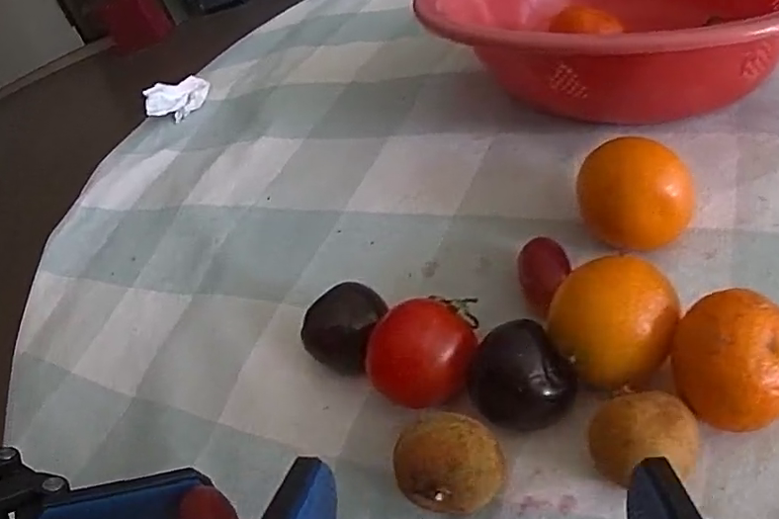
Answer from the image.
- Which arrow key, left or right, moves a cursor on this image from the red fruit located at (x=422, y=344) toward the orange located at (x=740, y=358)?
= right
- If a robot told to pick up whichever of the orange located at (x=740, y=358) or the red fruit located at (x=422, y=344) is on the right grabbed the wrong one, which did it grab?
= the red fruit
